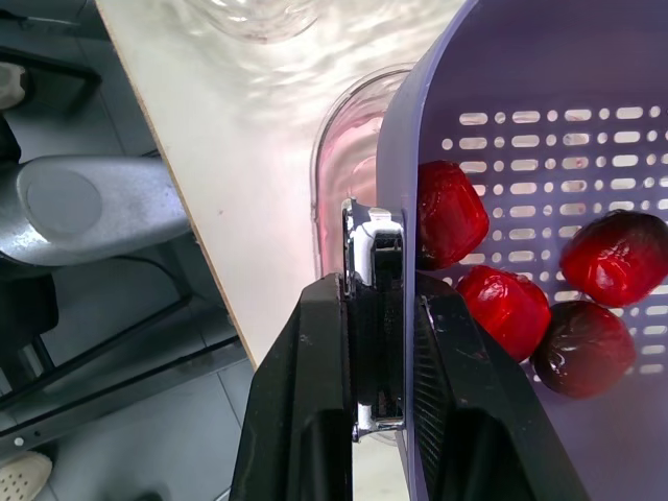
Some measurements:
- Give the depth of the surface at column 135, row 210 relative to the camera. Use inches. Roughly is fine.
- Looks like 16 in.
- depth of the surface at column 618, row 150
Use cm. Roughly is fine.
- Somewhere near 15 cm.
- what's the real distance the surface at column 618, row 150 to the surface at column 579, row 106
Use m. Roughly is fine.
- Around 0.02 m.
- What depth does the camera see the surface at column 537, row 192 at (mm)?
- 144 mm.
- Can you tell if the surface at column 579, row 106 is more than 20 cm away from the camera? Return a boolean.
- False
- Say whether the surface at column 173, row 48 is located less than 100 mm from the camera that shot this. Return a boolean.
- False
